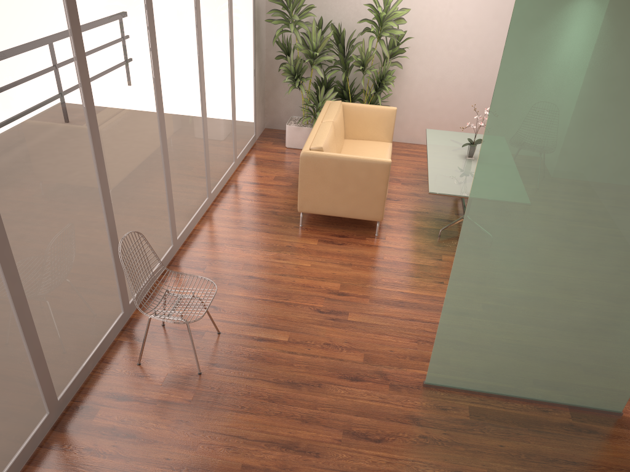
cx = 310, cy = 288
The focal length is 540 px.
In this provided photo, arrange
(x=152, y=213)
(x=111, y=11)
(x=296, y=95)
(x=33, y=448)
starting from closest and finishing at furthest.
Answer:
1. (x=33, y=448)
2. (x=111, y=11)
3. (x=152, y=213)
4. (x=296, y=95)

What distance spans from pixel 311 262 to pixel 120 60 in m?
2.30

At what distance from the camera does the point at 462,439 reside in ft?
11.2

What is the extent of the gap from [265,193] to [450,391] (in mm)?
3357

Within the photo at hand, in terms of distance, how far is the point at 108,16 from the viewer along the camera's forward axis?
3.34m

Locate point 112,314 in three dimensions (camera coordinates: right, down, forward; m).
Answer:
(-1.44, 0.19, 3.92)

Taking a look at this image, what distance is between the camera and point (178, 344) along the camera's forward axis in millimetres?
4009

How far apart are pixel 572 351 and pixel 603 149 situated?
1.32m

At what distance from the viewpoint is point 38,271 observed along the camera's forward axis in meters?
2.98

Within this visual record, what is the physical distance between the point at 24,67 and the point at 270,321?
2373mm

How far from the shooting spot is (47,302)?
310cm

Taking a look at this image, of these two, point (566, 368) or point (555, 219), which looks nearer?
point (555, 219)

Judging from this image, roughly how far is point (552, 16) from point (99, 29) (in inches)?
99.1

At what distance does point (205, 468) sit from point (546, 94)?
8.83ft

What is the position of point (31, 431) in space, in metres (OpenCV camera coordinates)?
(-1.60, 0.82, 3.11)

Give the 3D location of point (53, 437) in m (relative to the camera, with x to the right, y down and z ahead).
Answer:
(-1.55, 0.90, 3.27)

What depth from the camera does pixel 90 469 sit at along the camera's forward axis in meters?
3.10

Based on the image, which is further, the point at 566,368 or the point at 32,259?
the point at 566,368

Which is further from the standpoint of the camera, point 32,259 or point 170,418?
point 170,418

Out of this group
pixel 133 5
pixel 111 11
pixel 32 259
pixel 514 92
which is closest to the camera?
pixel 514 92

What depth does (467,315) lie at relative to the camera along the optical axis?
340 centimetres

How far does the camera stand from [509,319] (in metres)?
3.36

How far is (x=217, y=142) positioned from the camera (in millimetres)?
5827
